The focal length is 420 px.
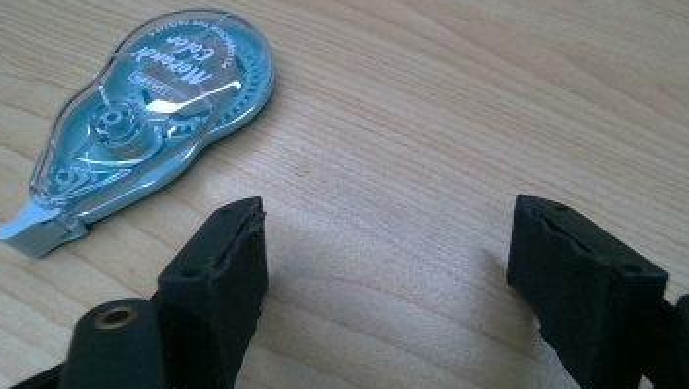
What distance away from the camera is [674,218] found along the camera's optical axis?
115 mm

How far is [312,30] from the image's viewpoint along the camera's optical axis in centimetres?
15.6

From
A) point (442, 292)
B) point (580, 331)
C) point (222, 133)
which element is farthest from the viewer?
point (222, 133)

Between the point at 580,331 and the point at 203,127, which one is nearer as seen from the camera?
the point at 580,331

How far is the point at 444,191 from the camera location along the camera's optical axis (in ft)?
0.394

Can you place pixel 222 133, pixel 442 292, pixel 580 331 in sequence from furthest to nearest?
1. pixel 222 133
2. pixel 442 292
3. pixel 580 331

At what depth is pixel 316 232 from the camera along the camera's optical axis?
0.114 metres

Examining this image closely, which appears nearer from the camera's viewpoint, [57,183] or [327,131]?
[57,183]

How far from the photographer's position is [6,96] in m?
0.141

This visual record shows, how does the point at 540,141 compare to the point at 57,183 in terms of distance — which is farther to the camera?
the point at 540,141

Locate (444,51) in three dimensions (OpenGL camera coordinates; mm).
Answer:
(36, 51, -150)

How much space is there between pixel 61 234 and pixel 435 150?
0.104 metres

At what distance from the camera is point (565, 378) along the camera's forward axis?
0.310 feet

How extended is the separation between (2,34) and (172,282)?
15.7cm

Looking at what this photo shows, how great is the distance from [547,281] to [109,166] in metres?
0.110

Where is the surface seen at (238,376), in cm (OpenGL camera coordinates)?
(-2.4, -4.1, -9.6)

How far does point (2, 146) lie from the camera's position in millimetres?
130

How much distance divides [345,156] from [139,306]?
0.077 m

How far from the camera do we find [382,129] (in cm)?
13.2

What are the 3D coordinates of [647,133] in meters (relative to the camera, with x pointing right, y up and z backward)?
(0.095, 0.019, -0.131)

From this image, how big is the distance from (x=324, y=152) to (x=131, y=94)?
0.196ft

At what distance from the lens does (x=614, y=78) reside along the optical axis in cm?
14.3

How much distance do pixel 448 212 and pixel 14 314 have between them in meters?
0.112
